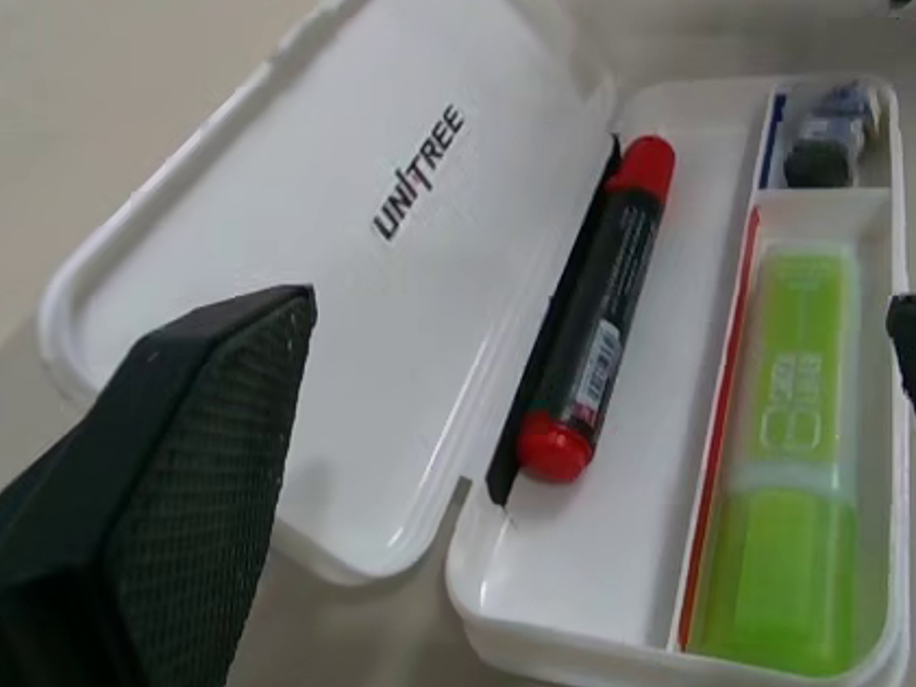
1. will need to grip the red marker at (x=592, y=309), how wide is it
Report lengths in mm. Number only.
15
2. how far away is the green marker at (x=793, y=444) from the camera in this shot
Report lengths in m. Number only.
0.171
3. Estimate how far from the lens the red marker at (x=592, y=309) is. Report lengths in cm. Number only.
21.0
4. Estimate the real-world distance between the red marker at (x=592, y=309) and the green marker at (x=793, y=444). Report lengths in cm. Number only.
6.0
